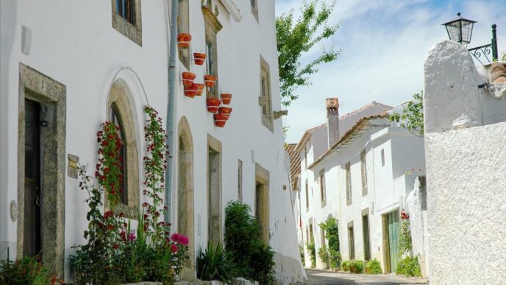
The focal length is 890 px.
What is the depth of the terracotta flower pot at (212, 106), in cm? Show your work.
Edge pixels: (213, 97), (213, 113)
Physical size ≈ 26.0 cm
Size in pixels = 113 - 97 = 16 px
Depth = focal length · physical size / size in pixels = 890 · 26.0 / 16 = 1446.2 cm
